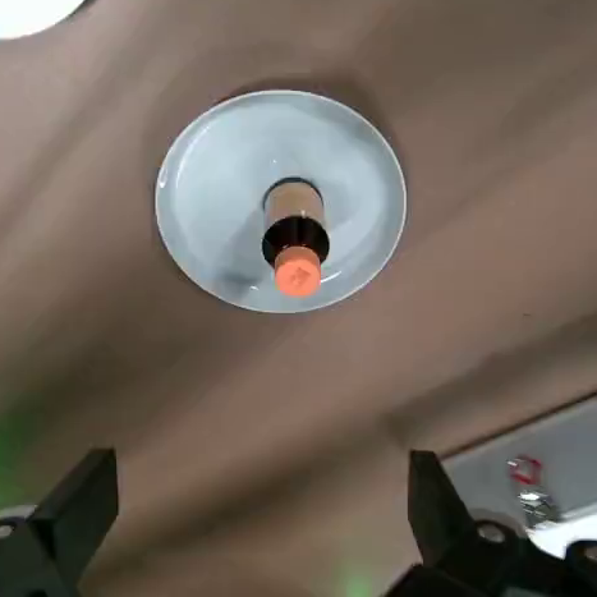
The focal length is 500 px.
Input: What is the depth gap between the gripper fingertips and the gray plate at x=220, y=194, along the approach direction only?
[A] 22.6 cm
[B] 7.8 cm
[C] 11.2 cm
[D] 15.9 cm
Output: A
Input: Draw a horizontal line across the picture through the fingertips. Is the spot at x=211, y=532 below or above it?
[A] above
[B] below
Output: B
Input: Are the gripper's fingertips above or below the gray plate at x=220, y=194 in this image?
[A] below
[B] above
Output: A
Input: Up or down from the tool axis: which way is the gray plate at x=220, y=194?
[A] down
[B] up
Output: B
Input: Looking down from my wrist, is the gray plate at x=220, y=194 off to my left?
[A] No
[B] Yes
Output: B
